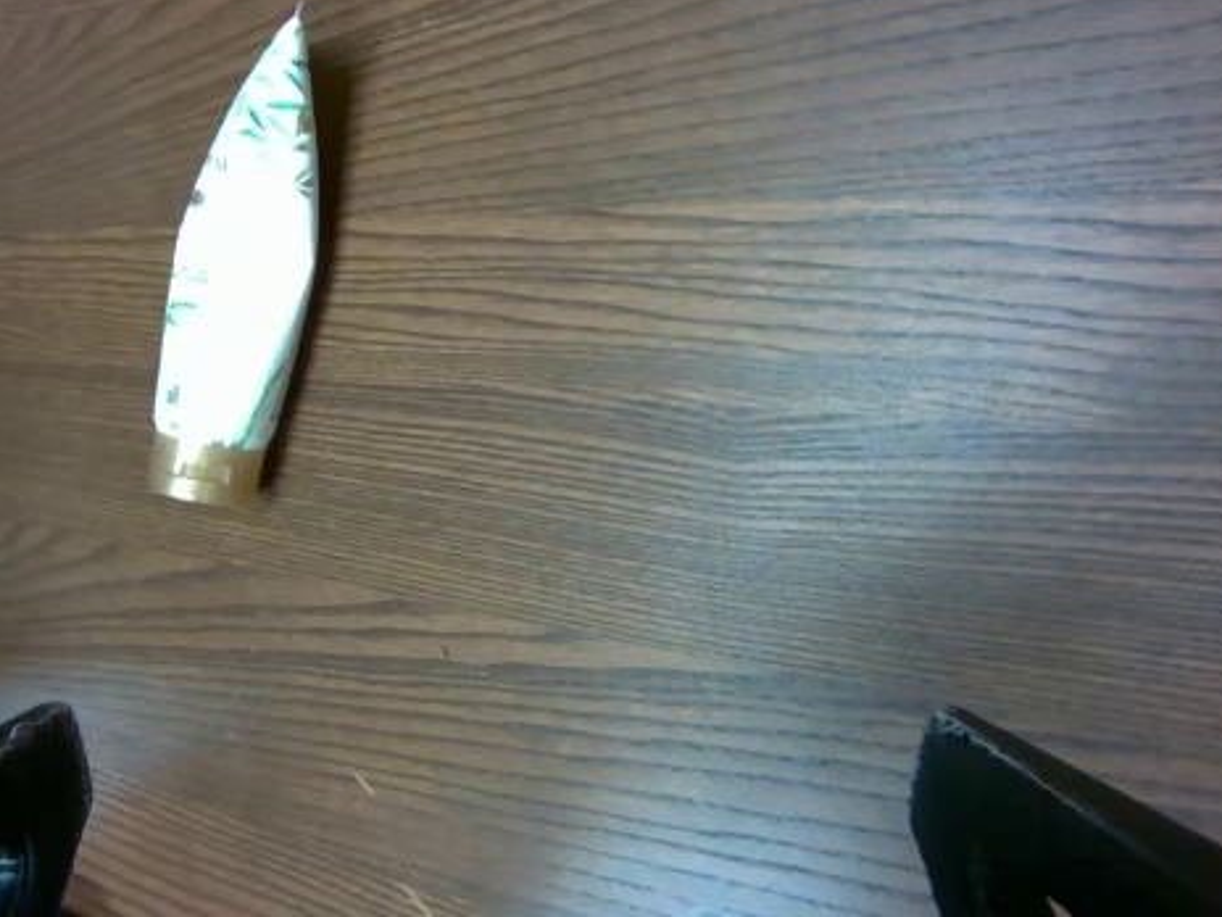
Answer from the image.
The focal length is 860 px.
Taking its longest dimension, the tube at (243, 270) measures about 20.2 centimeters.
